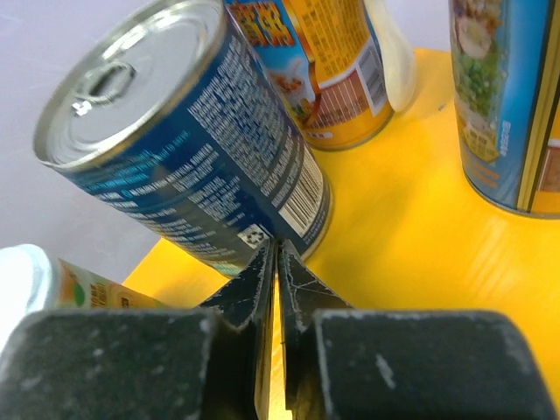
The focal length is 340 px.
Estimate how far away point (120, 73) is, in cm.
12.1
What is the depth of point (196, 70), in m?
0.097
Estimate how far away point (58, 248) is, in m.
0.523
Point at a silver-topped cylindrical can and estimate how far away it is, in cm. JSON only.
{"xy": [168, 124], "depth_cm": 9.7}
